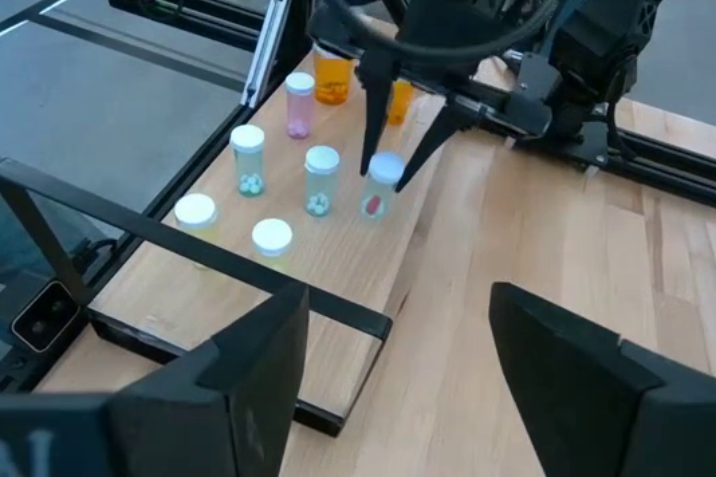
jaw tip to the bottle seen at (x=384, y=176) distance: 223 mm
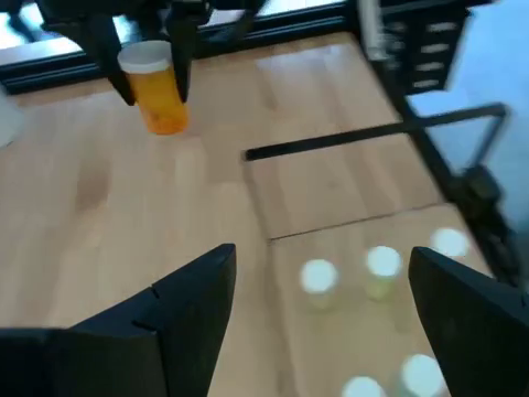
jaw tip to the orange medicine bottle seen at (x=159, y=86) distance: 234 mm
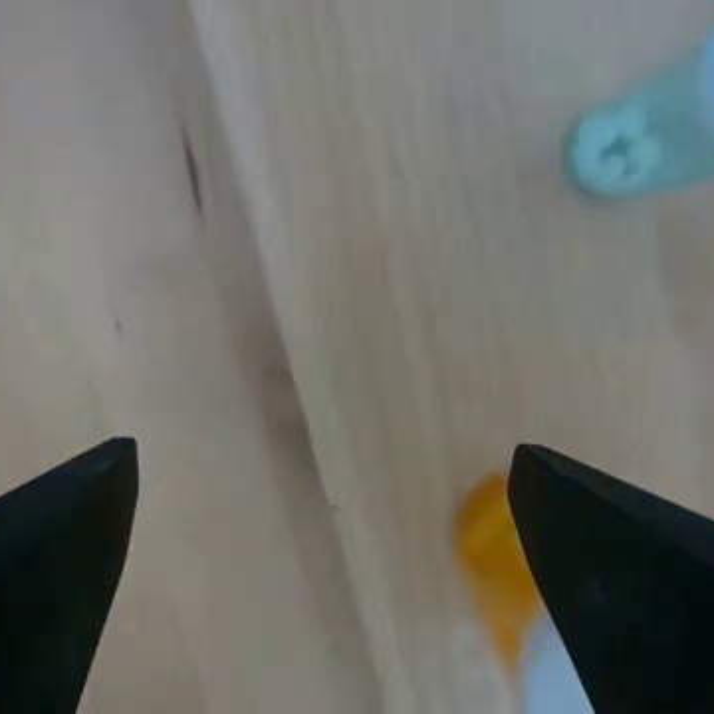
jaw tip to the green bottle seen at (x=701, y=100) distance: 82 mm
